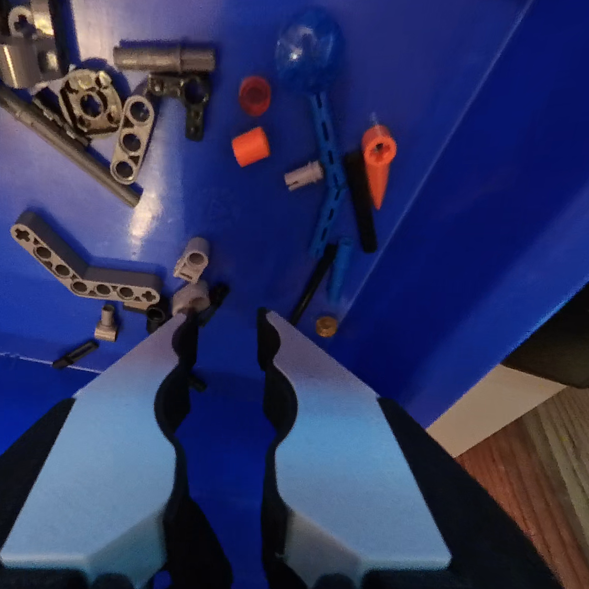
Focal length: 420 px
How much distance separates the camera from the point at [500, 11]? (in meters) Reply in plain English.
=> Roughly 0.110 m from the viewpoint.
How far away from the viewer does the point at [211, 563] sit? (in meters) Reply in plain English.
=> 0.076 m.
i need the depth for the point at [246, 118]
(in meters) Reply in plain English.
=> Roughly 0.118 m.
How far off is the point at [246, 118] from the point at [458, 539]? (in meters) Reply in plain English.
=> About 0.106 m apart.
Is the point at [578, 475] farther from the camera than the point at [44, 287], or is it the other way around? Reply in plain English.
=> The point at [578, 475] is farther.
How far from the camera would you say the point at [458, 539] is? (in meters) Reply in plain English.
=> I'd say 0.065 m.
Camera distance of the point at [154, 321]? (in meters) Reply in plain English.
=> 0.152 m from the camera.
